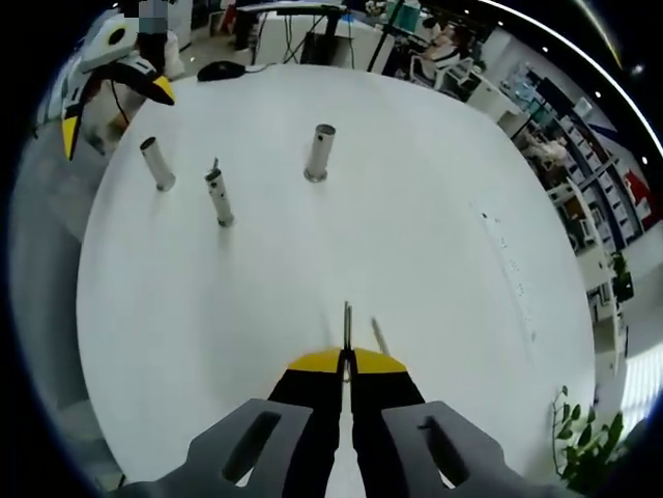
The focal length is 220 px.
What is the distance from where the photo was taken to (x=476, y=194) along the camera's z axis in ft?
1.05

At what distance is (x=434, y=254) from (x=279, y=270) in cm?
17.1

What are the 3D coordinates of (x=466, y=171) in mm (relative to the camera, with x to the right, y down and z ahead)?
(232, -153, 343)

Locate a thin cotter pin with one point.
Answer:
(347, 325)

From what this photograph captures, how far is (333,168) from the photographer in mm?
250

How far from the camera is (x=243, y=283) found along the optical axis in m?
0.17

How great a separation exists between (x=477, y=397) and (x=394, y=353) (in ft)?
0.44

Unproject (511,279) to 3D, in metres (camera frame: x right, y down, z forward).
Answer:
(0.262, 0.040, 0.267)

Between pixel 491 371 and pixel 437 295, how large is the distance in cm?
13.3

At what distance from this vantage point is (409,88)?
1.524 feet

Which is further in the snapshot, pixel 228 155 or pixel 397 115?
pixel 397 115

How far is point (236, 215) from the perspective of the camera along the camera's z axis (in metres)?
0.20

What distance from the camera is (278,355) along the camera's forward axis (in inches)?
6.20

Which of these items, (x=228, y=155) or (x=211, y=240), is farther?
(x=228, y=155)

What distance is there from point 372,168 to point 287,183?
0.370ft

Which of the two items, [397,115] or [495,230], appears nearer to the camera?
[495,230]

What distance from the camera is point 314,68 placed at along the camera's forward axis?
1.257 feet

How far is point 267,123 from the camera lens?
259 millimetres

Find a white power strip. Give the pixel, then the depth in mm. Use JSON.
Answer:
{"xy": [508, 265], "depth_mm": 276}
